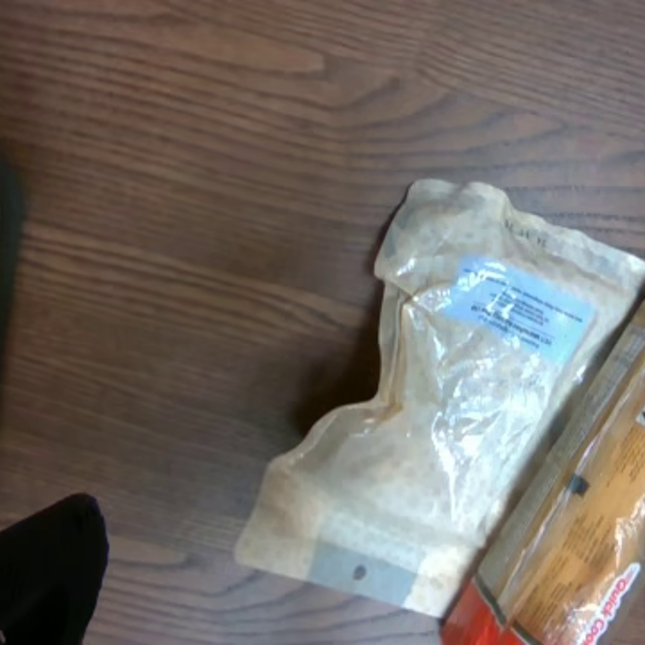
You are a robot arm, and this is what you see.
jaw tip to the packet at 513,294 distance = 20.4 cm
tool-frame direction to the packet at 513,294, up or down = down
